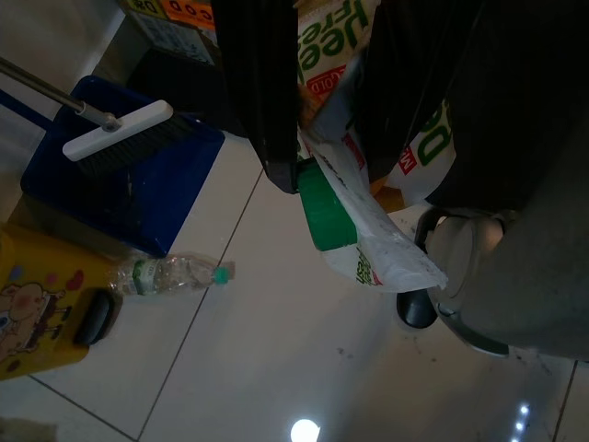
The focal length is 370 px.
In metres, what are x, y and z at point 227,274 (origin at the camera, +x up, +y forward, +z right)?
(-0.080, 0.608, -0.112)

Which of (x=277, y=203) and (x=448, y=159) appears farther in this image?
(x=277, y=203)

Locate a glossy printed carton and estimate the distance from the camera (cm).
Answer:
(354, 120), 8.2 cm

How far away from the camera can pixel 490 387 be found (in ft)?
1.773

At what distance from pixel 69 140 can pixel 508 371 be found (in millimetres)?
812

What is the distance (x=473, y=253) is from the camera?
0.925ft

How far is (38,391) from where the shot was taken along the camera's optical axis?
637mm

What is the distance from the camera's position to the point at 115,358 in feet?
2.064

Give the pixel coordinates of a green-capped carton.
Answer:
(343,170)

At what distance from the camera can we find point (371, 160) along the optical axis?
8.4 cm

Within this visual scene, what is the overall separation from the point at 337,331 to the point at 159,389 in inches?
12.32

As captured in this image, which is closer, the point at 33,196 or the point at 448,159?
the point at 448,159

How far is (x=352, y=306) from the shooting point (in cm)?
59.5

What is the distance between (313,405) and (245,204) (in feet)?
1.154

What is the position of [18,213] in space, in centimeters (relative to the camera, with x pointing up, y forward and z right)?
(2.5, 65.1, -49.6)

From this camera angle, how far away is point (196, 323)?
0.624 metres

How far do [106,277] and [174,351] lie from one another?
0.557ft

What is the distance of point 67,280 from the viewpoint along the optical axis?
0.536 meters
